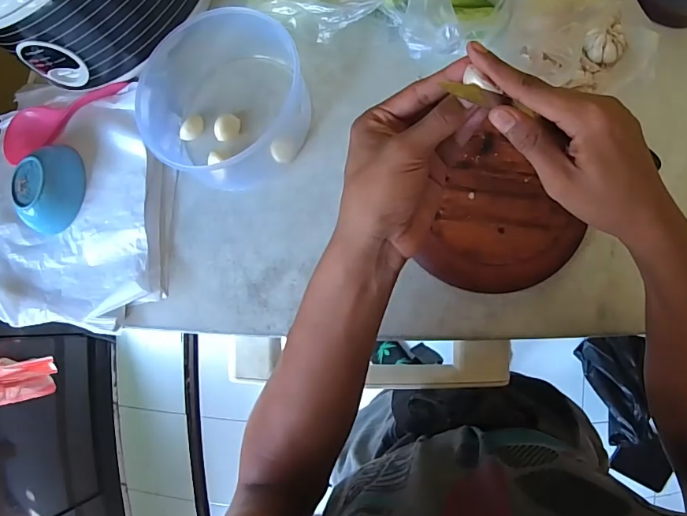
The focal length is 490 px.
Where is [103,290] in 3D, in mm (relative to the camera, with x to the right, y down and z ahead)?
(-251, 33, 457)

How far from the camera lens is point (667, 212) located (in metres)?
0.25

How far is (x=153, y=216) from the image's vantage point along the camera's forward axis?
47.3cm

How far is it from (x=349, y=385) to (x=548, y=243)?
218mm

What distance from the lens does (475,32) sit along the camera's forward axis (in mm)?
416

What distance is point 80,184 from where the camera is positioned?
1.592 ft

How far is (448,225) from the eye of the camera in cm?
41.6

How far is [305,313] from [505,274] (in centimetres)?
18.9

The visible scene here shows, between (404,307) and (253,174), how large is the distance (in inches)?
7.58

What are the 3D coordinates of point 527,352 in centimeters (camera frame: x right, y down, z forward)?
(52.7, 28.0, 131.9)

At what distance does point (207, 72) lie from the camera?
47.6cm

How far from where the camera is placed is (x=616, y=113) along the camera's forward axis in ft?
0.81

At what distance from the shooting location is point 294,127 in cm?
45.2

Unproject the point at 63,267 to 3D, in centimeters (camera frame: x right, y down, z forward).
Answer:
(-31.8, 1.1, 47.8)

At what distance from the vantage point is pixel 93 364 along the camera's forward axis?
49.92 inches
